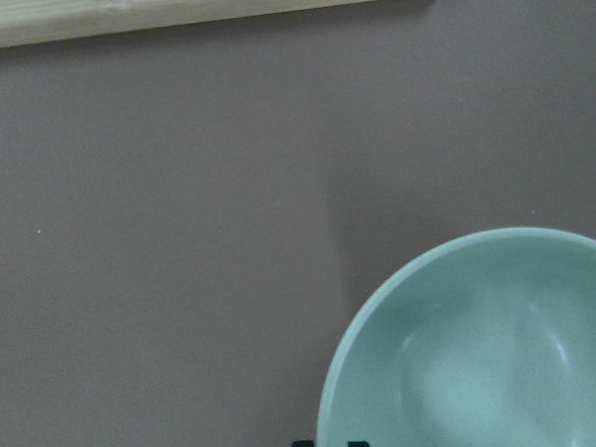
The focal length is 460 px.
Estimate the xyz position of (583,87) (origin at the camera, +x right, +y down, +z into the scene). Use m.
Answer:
(0.131, -0.062, 0.208)

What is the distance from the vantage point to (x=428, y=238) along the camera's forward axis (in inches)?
7.85

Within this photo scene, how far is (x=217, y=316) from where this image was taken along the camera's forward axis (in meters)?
0.193

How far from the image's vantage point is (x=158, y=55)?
0.200 meters

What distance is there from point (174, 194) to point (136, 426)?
0.320 ft

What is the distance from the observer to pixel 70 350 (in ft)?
0.622

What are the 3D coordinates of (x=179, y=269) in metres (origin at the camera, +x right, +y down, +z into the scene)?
(-0.050, 0.020, 0.194)

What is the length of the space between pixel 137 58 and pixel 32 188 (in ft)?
0.234

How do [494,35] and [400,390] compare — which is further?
[494,35]

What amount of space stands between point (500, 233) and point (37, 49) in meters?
0.203

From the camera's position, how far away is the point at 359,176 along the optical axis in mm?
200

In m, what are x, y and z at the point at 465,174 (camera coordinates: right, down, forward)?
(0.074, -0.022, 0.202)

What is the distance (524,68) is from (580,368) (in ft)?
0.434

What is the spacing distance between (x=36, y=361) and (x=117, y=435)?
0.045m

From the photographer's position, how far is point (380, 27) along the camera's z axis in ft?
0.673

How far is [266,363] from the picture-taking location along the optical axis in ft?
0.632

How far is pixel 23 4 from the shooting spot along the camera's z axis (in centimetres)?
18.4

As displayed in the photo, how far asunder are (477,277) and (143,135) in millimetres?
150

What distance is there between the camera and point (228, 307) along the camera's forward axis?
7.62 inches
